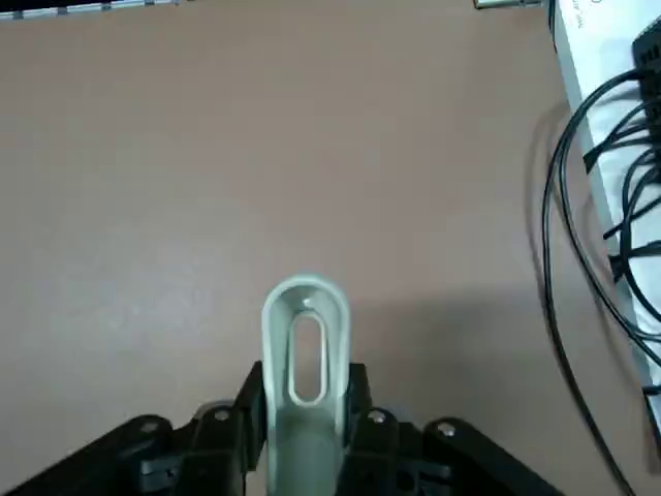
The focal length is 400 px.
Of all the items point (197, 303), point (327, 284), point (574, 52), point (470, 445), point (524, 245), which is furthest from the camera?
point (574, 52)

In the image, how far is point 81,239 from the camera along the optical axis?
34.3 cm

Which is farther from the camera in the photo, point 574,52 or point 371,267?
point 574,52

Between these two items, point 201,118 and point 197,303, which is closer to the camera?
point 197,303

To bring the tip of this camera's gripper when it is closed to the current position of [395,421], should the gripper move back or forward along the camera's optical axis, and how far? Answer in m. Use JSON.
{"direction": "back", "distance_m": 0.050}

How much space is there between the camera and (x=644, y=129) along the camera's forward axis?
376mm

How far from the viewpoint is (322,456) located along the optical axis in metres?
0.138

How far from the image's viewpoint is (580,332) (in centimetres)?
35.2

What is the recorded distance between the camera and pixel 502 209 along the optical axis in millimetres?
366

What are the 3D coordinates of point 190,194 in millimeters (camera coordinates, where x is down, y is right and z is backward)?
(-52, -125, -354)

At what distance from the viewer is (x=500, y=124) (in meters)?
0.379

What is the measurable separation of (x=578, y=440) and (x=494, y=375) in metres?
0.089

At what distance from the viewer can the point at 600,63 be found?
398 millimetres

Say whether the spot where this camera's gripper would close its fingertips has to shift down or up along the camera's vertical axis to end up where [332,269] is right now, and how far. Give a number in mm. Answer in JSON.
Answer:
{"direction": "up", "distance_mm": 37}

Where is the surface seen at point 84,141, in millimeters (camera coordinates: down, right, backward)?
(-101, -223, -357)

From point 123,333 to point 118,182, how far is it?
0.132 meters

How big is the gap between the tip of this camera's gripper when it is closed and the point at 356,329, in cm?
19.0

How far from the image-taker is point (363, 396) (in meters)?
0.122

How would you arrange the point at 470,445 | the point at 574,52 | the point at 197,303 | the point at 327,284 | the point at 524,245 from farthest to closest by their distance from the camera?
the point at 574,52
the point at 524,245
the point at 197,303
the point at 327,284
the point at 470,445

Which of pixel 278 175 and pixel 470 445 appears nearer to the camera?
pixel 470 445

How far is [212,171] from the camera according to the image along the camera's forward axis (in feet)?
1.176

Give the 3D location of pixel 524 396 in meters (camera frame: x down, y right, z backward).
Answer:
(0.122, 0.165, -0.341)

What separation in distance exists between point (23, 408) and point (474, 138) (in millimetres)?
451

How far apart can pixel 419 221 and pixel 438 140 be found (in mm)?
81

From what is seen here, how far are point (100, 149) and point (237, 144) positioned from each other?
12.1 cm

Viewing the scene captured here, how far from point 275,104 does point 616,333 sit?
1.216ft

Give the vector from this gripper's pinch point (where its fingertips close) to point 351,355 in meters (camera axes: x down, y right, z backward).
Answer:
(0.036, 0.025, -0.184)
